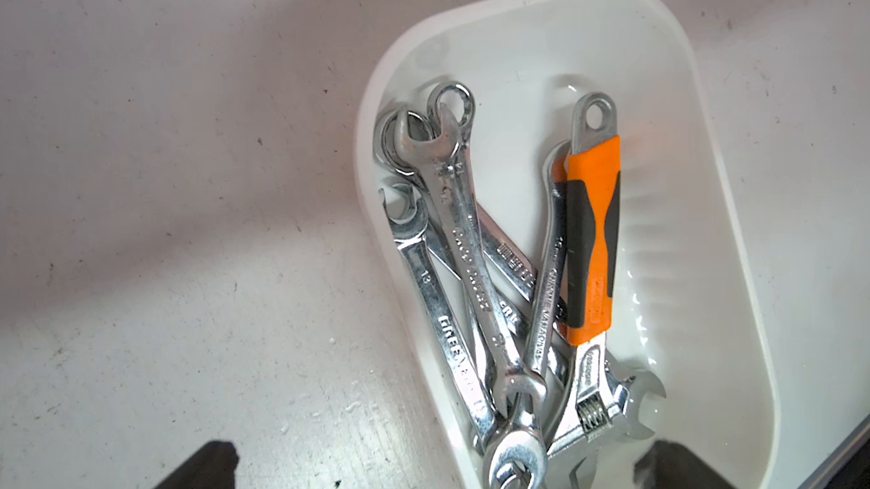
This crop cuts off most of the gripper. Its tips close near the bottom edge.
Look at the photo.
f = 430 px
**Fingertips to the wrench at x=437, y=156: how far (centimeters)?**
Close to 13.2 cm.

